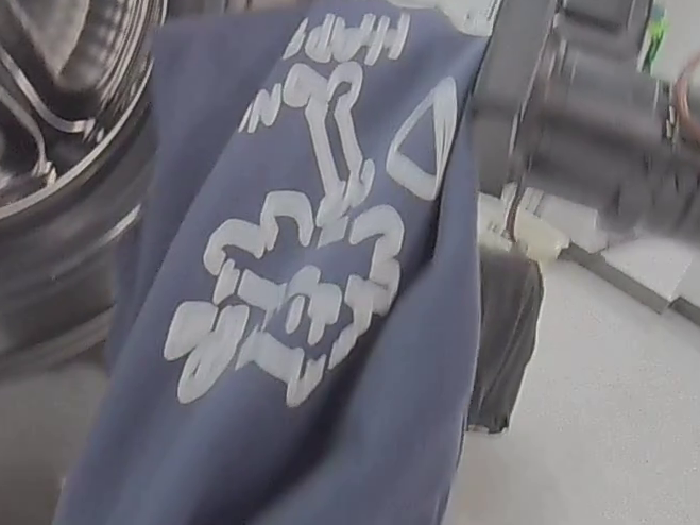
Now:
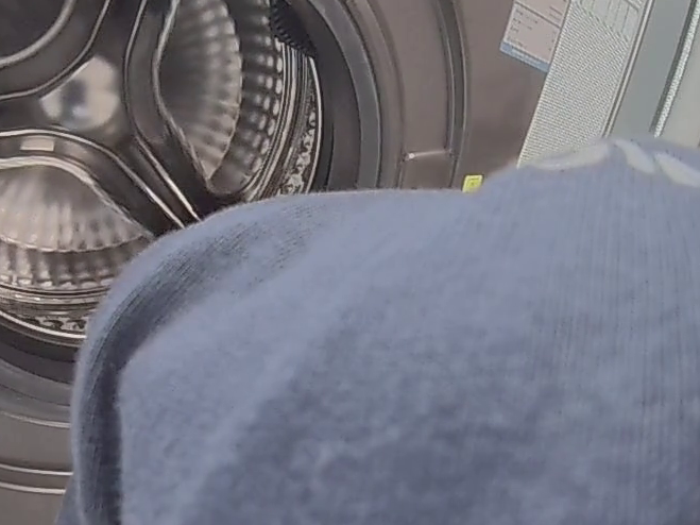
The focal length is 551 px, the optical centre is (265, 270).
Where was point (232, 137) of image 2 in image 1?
[83, 29]
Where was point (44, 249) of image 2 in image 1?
out of view
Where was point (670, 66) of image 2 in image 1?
out of view
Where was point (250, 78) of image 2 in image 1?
out of view
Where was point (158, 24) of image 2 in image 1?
out of view
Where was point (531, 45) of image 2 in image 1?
out of view
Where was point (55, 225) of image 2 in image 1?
out of view
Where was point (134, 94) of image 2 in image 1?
out of view
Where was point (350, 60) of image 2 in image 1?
out of view
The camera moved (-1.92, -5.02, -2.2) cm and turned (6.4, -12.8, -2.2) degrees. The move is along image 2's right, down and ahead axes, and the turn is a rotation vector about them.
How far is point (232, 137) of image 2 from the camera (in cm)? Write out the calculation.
In image 1: (83, 29)
Lens distortion: too large to triangulate
Depth by eye ≈ 65.4 cm
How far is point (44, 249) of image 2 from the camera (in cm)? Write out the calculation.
In image 1: out of view, so can't triangulate
Depth by eye ≈ 59.4 cm
